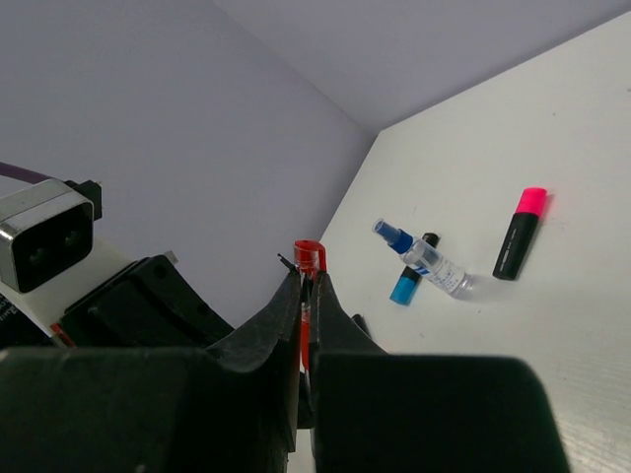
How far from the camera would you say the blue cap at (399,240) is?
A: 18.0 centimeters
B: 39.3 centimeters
B
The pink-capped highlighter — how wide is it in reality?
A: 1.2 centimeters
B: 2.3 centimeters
B
